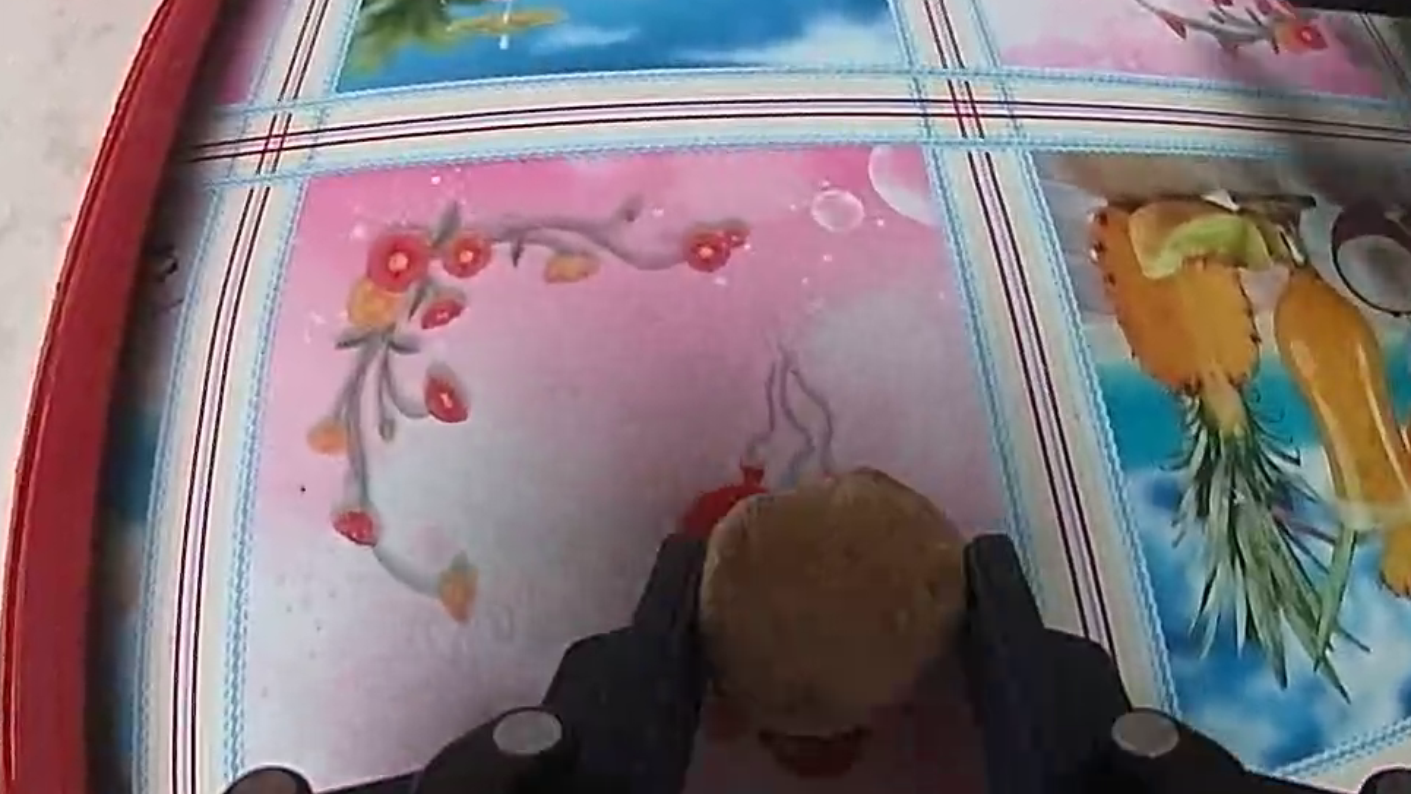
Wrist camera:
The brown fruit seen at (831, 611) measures 3.1 cm across.
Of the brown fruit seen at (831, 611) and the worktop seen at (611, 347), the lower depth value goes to the brown fruit.
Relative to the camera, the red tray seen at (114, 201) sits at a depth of 11.6 cm.
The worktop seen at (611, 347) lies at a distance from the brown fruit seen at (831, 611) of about 6.5 cm.
